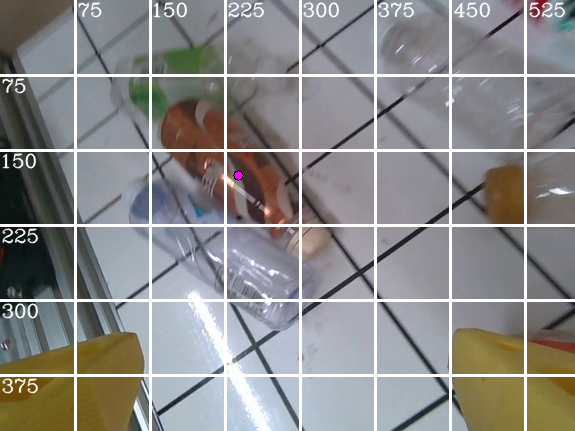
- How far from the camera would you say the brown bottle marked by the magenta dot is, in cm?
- ~26.7 centimeters
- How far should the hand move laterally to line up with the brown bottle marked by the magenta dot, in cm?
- 3.9 centimeters to the left
